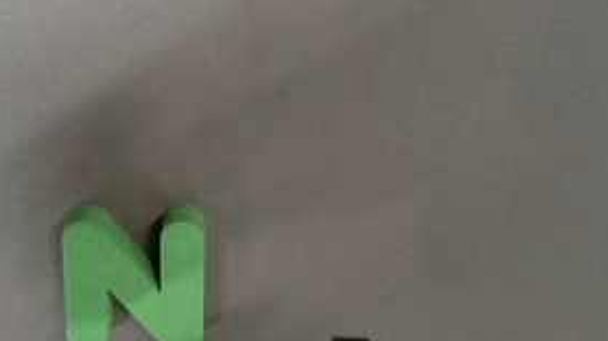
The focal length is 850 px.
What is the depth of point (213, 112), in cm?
17.7
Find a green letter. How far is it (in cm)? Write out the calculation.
Position in the image: (103, 263)
Edges: (64, 278), (204, 278)
Span in the image = 204 - 64 = 140 px
Real span: about 3.0 cm
Distance from the camera = focal length * real span / span in the image = 850 * 3.0 / 140 = 18.2 cm
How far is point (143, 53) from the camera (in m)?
0.174
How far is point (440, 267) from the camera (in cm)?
18.8
